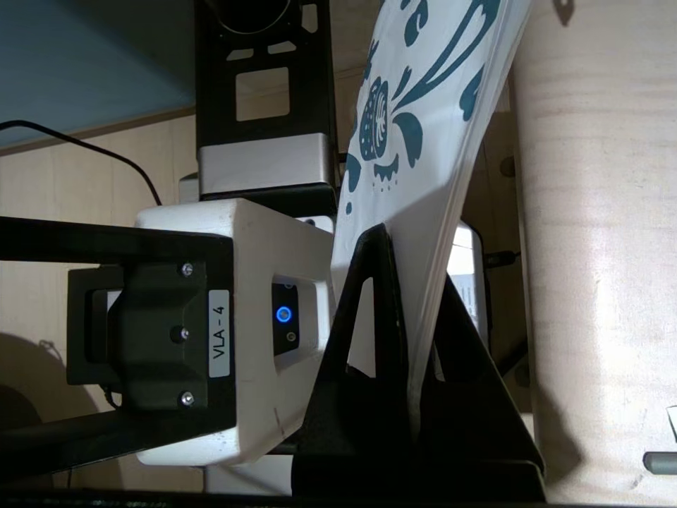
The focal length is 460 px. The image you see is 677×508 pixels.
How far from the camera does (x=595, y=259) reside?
10.34 inches

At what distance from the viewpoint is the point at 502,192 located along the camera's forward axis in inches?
39.99

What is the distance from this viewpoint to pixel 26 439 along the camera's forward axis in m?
0.169

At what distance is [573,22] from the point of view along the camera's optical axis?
279 mm

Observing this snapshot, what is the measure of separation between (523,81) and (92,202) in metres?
1.328

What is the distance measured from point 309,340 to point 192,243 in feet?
0.723

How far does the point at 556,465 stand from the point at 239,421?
0.633 feet

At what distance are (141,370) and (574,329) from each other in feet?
0.779

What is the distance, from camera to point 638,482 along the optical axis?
0.804 feet

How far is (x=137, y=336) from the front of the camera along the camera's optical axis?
0.700 ft

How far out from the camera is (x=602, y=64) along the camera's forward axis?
271 millimetres

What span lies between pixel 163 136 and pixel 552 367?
1255 millimetres

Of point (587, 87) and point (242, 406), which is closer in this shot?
point (242, 406)

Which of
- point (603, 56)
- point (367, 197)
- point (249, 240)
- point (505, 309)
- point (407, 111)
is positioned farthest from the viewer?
point (505, 309)

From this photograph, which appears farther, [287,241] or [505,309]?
[505,309]

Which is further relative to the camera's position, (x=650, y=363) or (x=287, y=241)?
(x=287, y=241)

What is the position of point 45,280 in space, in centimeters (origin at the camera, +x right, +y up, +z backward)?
(-86.4, -7.8, -136.6)

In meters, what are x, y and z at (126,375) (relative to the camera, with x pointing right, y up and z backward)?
(-0.098, -0.056, -0.214)

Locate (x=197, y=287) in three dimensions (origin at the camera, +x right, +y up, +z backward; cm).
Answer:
(-6.5, -1.5, -21.3)

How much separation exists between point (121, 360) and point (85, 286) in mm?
306

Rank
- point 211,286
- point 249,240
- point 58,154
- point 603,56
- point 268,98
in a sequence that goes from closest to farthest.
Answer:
point 211,286, point 249,240, point 603,56, point 268,98, point 58,154

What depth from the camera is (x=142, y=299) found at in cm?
21.6

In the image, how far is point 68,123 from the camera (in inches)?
51.55
